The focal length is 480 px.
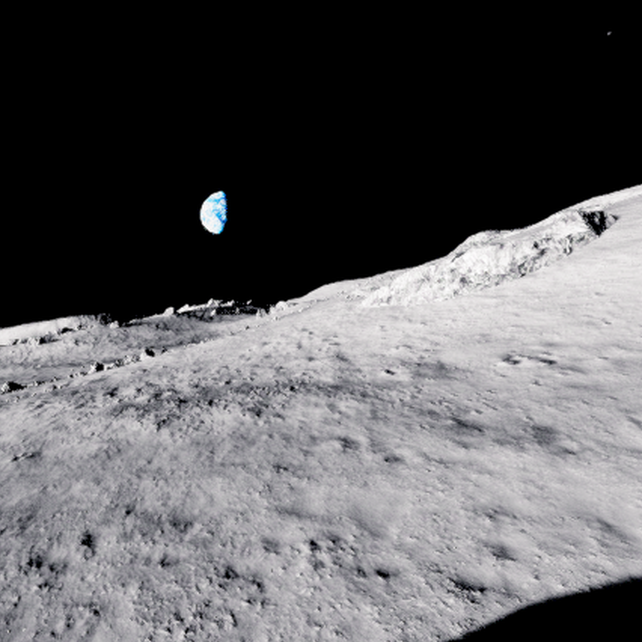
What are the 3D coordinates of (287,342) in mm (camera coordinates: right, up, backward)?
(-2378, -1548, -32512)

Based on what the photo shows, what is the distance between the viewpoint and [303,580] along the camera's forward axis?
26.8 ft

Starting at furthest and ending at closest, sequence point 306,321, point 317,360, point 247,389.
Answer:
point 306,321 > point 317,360 > point 247,389

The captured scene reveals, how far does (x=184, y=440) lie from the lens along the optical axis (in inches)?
608

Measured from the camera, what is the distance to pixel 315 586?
8015 millimetres

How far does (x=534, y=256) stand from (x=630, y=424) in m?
18.4

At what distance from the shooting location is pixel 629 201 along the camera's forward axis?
3568 cm

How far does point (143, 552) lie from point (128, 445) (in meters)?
7.01

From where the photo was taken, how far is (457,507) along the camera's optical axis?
390 inches

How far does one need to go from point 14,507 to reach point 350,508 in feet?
28.5

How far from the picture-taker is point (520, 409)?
14.2 m

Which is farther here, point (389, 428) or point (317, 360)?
point (317, 360)

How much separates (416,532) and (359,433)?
5091 mm

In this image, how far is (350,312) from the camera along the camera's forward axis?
36.3 metres

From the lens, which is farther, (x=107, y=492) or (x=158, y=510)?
(x=107, y=492)

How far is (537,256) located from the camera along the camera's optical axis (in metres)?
29.1

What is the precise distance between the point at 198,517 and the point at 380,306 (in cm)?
2568

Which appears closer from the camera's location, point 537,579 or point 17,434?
point 537,579

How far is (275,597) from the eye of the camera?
25.7ft

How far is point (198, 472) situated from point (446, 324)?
16436 millimetres

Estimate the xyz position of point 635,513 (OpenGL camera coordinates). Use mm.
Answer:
(5629, -3492, -9126)

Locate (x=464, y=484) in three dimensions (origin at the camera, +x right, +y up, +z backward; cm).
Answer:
(309, -358, -1071)

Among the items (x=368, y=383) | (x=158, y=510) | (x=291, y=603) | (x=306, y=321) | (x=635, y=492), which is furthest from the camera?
(x=306, y=321)
